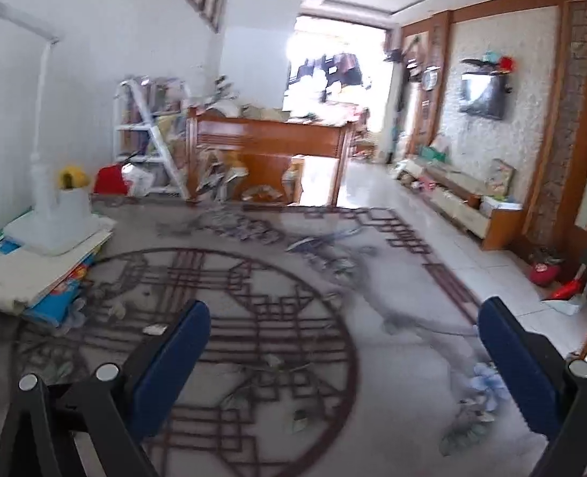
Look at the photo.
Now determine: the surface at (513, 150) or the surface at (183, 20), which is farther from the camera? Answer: The surface at (513, 150).
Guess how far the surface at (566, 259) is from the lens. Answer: 1.82 m.
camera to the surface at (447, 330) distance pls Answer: 0.40 m.
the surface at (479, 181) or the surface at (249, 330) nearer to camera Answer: The surface at (249, 330).
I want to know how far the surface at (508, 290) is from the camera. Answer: 1.83 m.
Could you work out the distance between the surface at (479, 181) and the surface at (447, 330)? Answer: 3.06 m.
